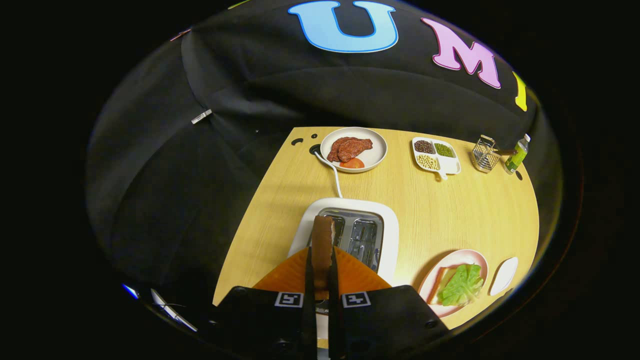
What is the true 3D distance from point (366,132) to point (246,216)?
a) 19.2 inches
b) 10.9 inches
a
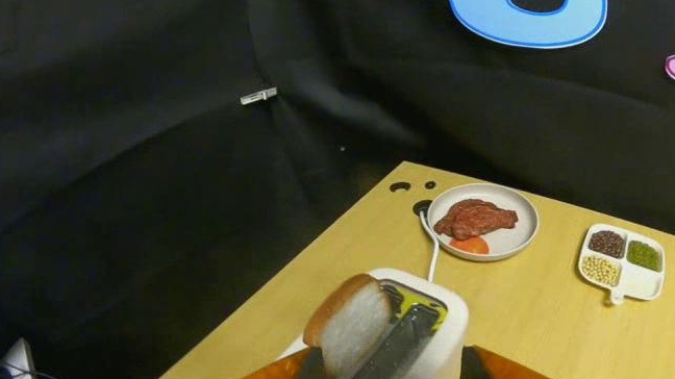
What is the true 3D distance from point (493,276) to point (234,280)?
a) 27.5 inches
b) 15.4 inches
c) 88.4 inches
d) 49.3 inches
a
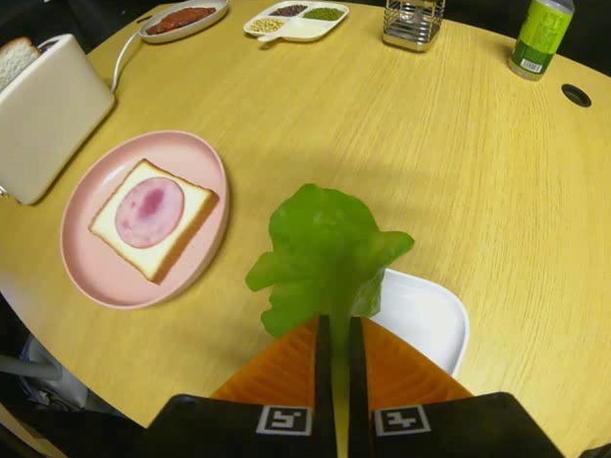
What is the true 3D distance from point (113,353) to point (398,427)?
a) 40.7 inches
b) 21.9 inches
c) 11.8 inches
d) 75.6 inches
c
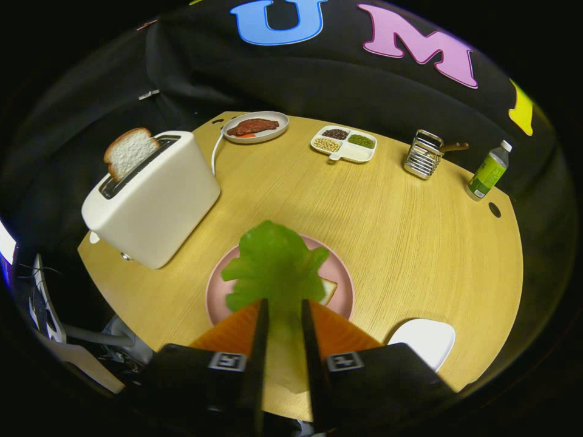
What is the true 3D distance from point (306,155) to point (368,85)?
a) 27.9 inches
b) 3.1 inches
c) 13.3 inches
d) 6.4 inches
c
